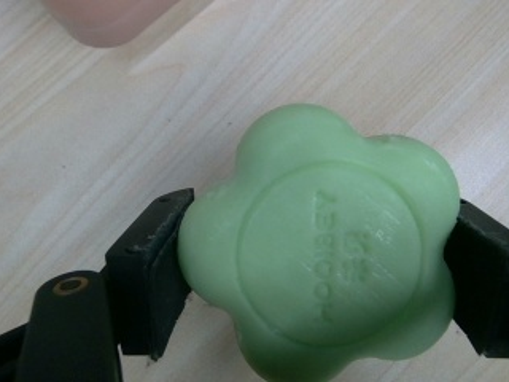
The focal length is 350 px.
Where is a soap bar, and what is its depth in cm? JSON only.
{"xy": [312, 237], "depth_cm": 7.0}
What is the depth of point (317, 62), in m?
0.149
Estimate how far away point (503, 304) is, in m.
0.069
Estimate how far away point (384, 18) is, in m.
0.152
